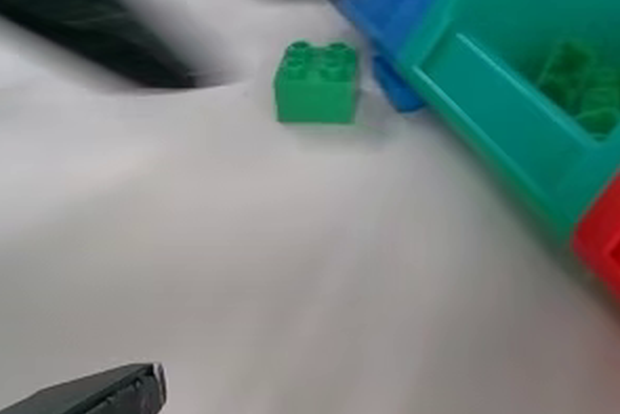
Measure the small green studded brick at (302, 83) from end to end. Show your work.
Real size ≈ 3.3 cm
Edges: (274, 83), (356, 83)
Apparent size = 356 − 274 = 82 px
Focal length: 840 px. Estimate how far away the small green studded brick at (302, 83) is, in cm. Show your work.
Distance = focal length × real size / apparent size = 840 × 3.3 / 82 = 33.8 cm
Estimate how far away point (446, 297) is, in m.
0.278
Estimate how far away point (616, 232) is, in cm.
24.1
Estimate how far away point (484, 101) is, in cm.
29.2
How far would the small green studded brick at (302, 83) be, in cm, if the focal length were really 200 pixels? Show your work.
Distance = focal length × real size / apparent size = 200 × 3.3 / 82 = 8.0 cm
